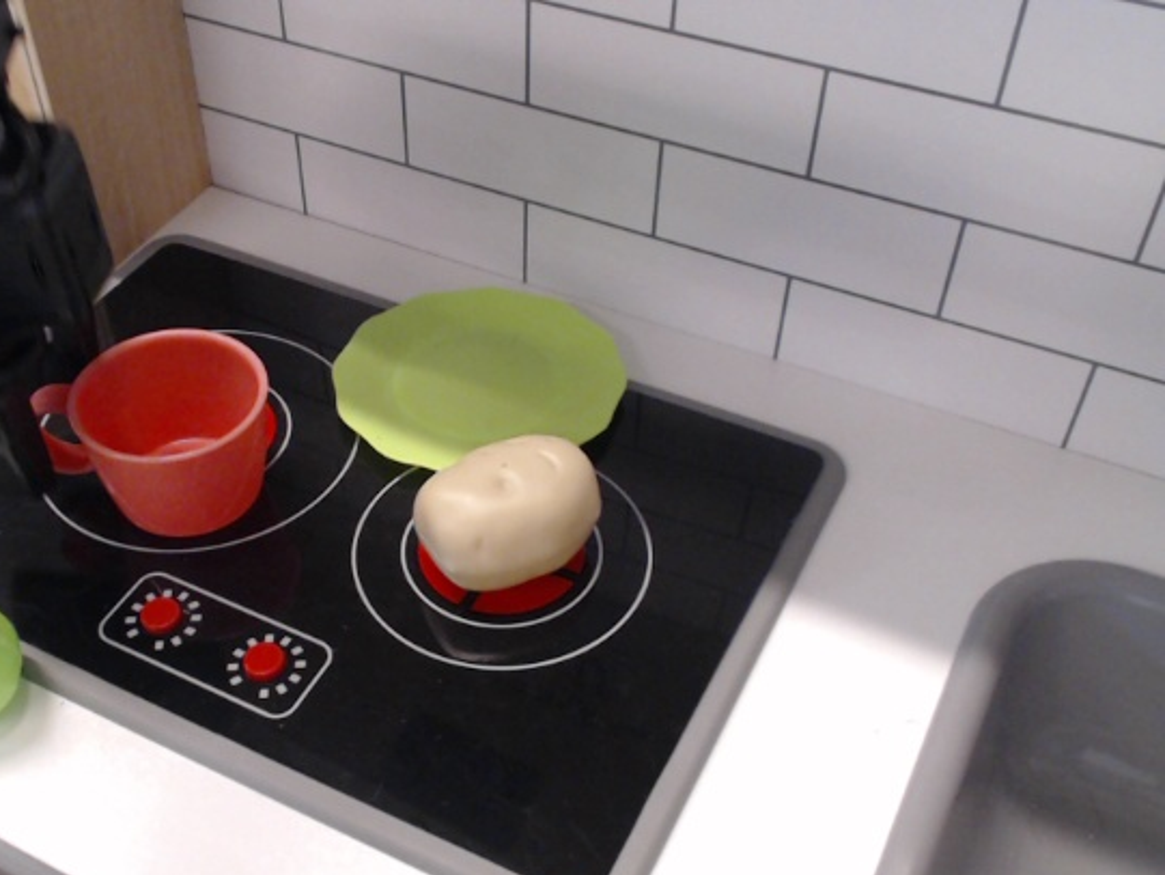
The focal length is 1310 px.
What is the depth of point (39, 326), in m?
0.35
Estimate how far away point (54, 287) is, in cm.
34.4
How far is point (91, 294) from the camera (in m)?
0.36
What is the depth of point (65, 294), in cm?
34.5
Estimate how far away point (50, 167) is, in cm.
32.5
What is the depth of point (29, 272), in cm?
34.1
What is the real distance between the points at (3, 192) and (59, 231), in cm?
1.7
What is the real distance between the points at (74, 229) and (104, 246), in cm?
2.0
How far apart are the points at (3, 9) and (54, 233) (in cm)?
5.8
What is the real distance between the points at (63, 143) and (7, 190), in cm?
2.1
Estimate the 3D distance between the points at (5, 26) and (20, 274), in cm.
6.2
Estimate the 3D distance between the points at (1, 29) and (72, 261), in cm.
5.9
